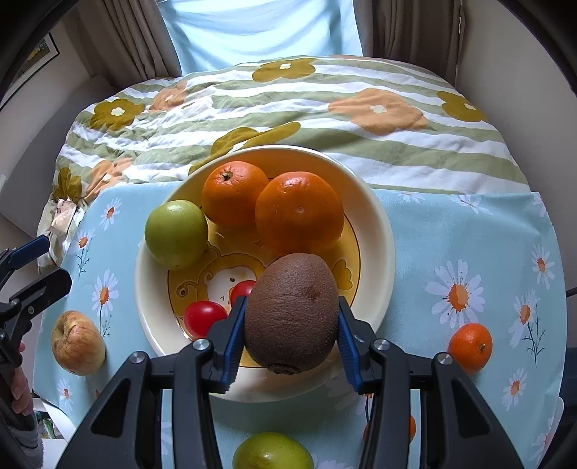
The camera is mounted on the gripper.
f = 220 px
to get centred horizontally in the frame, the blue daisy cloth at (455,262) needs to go left.
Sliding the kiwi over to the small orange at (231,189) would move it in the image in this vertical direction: up.
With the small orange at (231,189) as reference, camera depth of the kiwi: closer.
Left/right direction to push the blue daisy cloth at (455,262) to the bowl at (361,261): left.
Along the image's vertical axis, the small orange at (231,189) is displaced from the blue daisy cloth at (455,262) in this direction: up.
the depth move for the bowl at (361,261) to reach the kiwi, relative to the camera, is closer
